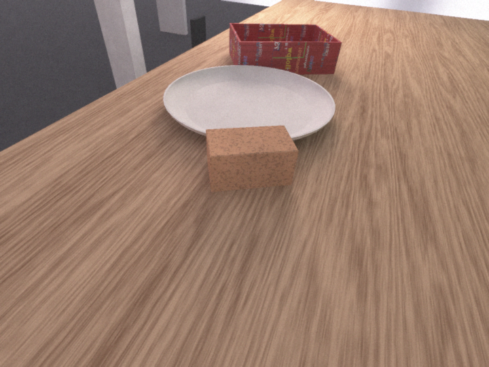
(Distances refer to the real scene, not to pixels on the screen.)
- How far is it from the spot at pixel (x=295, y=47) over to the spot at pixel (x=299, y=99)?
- 11 cm
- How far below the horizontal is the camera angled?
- 41 degrees
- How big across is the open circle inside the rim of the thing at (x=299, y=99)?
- 21 cm
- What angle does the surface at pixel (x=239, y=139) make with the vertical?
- 90 degrees
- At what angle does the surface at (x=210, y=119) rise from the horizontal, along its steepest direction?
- 0 degrees
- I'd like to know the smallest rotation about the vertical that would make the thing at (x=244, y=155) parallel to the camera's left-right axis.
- 10 degrees
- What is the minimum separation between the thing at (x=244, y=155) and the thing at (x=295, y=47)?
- 22 cm
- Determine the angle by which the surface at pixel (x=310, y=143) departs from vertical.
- 90 degrees
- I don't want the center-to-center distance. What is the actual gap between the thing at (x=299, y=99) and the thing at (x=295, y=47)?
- 1 cm
